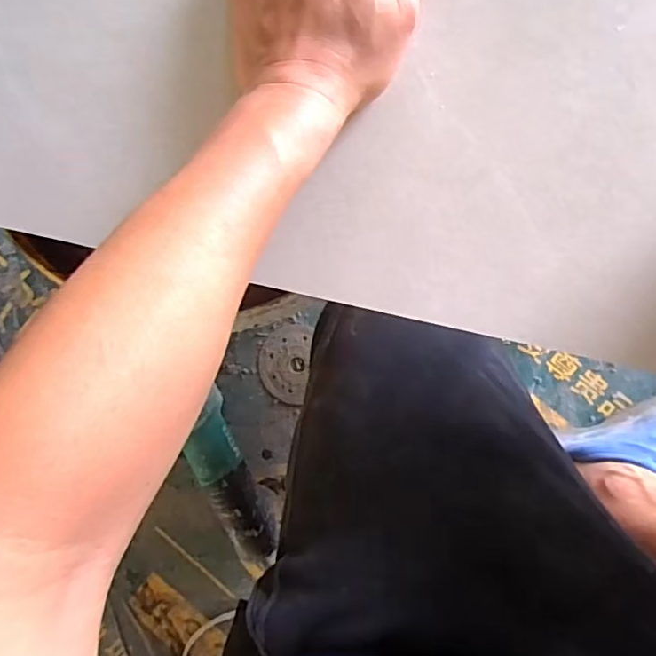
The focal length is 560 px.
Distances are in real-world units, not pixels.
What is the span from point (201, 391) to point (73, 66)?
0.24m

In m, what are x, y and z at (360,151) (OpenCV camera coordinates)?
(0.019, -0.105, 0.319)

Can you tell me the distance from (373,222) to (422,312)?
0.06 m

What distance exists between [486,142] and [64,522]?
273 millimetres

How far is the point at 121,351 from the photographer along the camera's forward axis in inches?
7.63

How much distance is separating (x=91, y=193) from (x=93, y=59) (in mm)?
85

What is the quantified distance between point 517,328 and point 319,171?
14.7 centimetres

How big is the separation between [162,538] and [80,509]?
0.63 meters

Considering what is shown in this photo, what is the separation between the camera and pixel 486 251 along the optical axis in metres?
0.32

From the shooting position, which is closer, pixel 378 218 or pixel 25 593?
pixel 25 593

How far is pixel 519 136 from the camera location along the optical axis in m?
0.31

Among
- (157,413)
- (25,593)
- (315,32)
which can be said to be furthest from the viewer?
(315,32)

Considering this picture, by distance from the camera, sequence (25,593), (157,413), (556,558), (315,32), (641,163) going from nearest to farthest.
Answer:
(25,593) < (157,413) < (315,32) < (641,163) < (556,558)

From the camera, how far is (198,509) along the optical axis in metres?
0.75

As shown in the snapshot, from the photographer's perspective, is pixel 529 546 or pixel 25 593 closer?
pixel 25 593

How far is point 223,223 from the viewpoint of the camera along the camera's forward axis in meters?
0.23

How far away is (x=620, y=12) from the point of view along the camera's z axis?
0.29 metres

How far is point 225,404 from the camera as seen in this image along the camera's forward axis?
28.61 inches

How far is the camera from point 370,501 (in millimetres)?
430

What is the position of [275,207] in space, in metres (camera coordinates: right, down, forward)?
(-0.025, -0.057, 0.255)

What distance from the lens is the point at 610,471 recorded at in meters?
0.59

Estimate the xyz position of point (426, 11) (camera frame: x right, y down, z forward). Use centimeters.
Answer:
(5.6, -18.2, 30.0)
